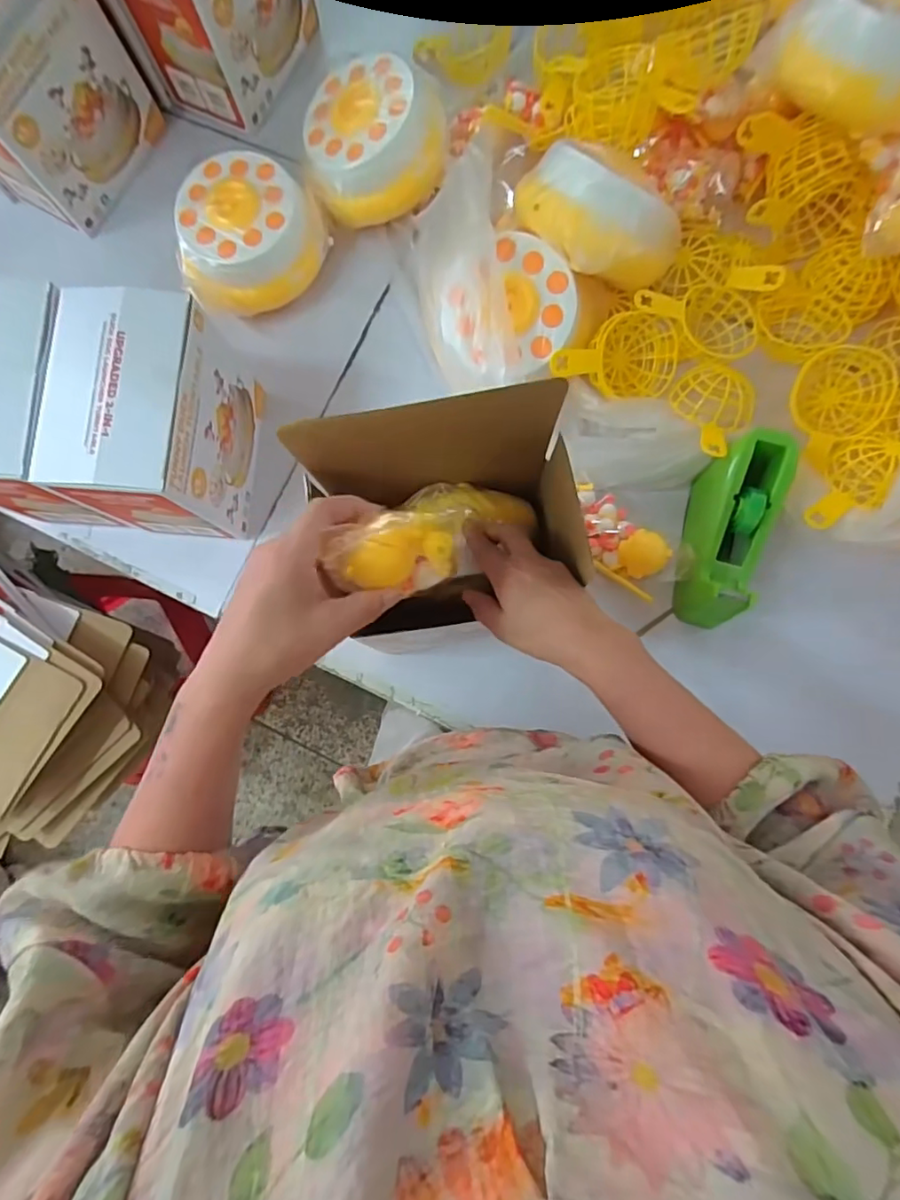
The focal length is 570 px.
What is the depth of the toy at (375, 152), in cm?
67.4
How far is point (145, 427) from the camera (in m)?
0.55
